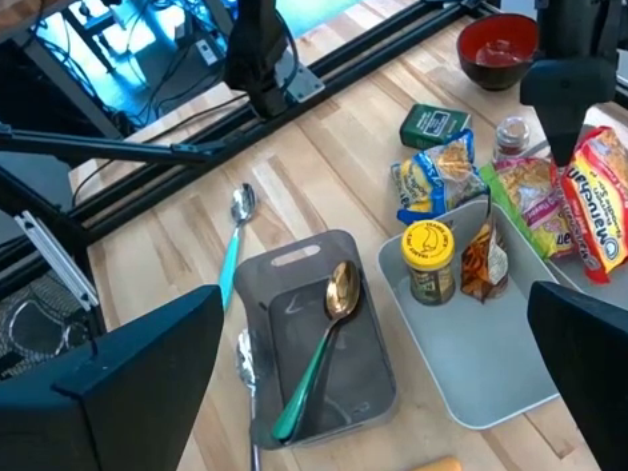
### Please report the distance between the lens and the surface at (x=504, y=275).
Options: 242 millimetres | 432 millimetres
432 millimetres

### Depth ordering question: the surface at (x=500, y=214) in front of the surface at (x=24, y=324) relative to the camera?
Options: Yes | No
Yes

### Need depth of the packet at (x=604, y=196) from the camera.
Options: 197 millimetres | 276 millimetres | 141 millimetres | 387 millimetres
387 millimetres

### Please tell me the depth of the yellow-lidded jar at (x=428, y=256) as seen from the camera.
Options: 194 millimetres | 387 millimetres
387 millimetres

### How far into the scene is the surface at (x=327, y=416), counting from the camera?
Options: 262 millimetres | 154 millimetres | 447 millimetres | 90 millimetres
447 millimetres

